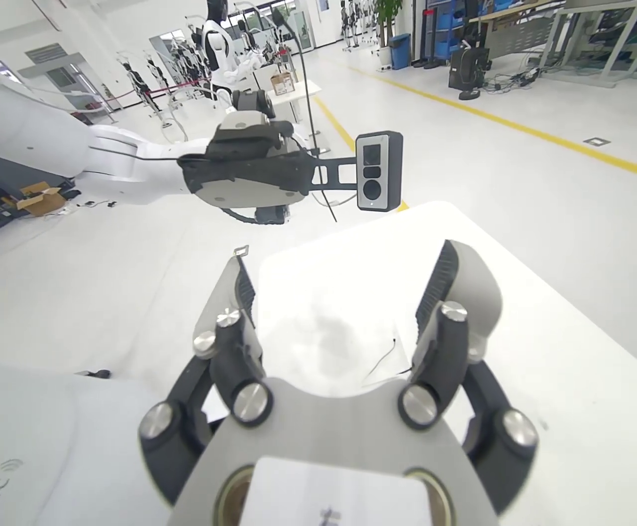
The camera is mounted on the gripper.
**Question:** what depth is the point at (572, 238) at
**Answer:** 129.3 cm

**Question:** I need to know which is nearer the camera, the point at (449, 104) or the table at (531, 345).
**Answer:** The table at (531, 345)

